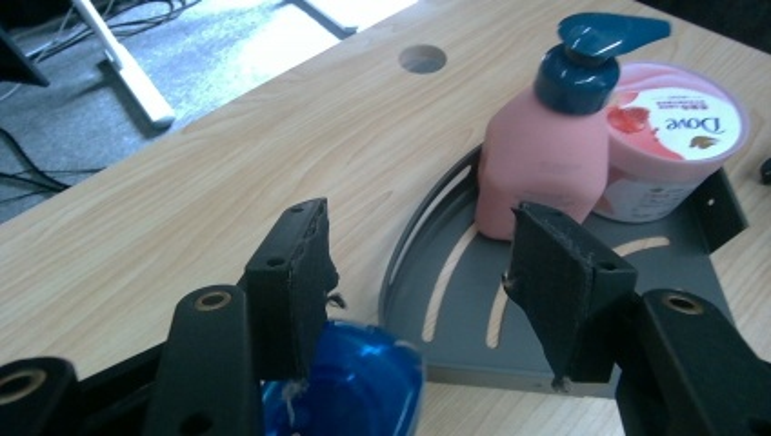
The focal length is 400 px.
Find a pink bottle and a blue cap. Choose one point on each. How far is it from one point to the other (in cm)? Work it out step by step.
Pink bottle: at (544, 149), depth ≈ 20.9 cm
Blue cap: at (577, 79), depth ≈ 18.6 cm
Gap in the image plane ≈ 3.0 cm
Depth gap = 20.9 - 18.6 = 2.3 cm
Distance = √(gap in the image plane² + depth gap²) = √(3.0² + 2.3²) = 3.8 cm
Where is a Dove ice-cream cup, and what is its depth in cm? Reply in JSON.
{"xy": [679, 128], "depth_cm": 24.5}
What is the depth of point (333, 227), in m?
0.300
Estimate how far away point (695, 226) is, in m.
0.286
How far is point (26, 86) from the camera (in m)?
1.400
